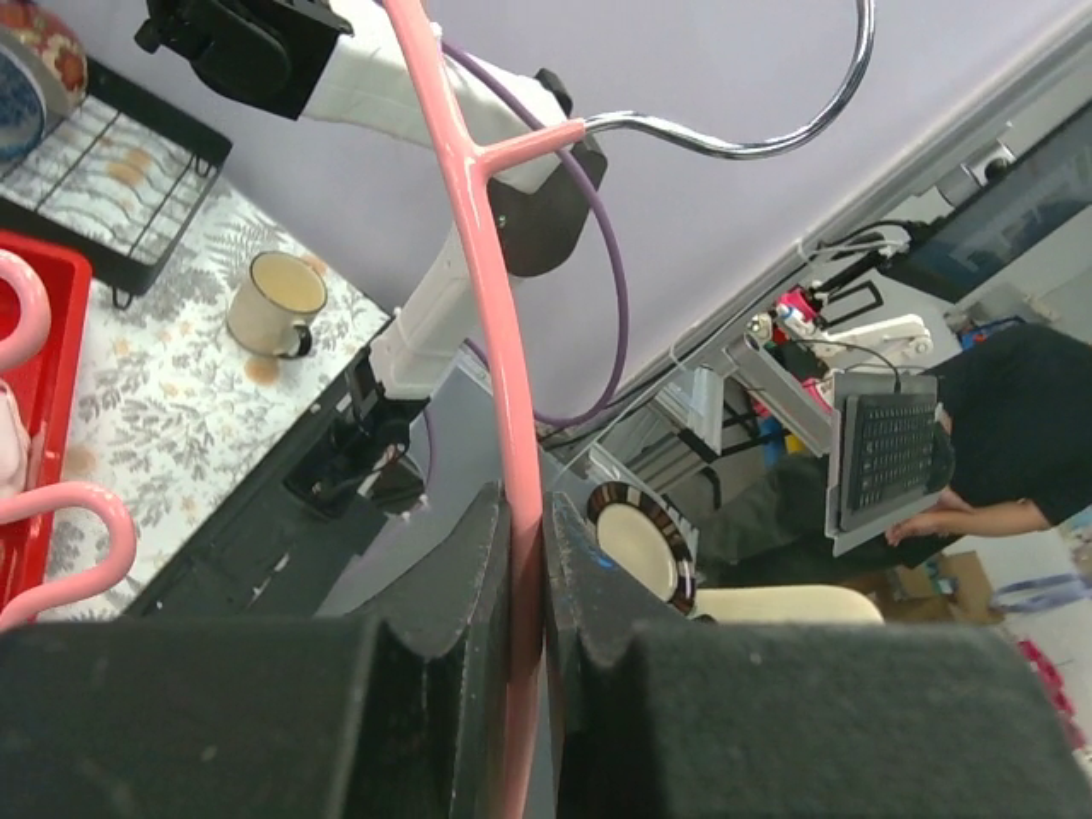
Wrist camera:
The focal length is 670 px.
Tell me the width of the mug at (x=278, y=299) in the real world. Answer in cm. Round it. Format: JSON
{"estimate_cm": 9}
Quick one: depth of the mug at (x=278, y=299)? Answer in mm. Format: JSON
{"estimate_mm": 723}
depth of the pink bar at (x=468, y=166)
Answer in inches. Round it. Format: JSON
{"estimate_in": 5}
